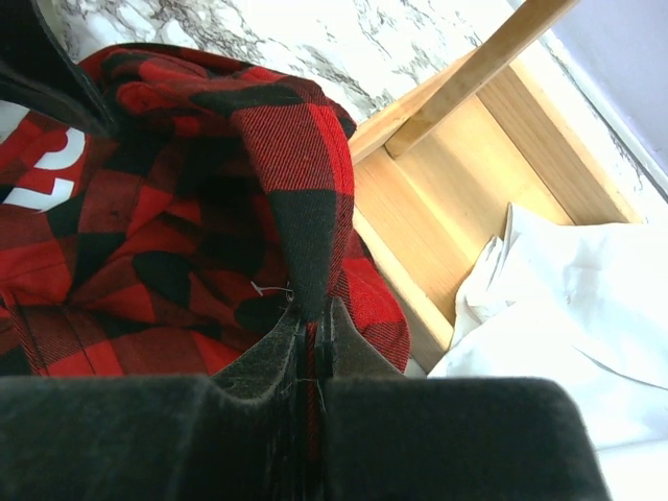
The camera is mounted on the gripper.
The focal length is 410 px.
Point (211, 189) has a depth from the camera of 23 cm.
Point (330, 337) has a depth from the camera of 10 cm.
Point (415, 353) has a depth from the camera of 31 cm.
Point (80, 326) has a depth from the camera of 20 cm.
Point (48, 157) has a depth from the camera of 22 cm.
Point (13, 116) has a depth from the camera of 27 cm.
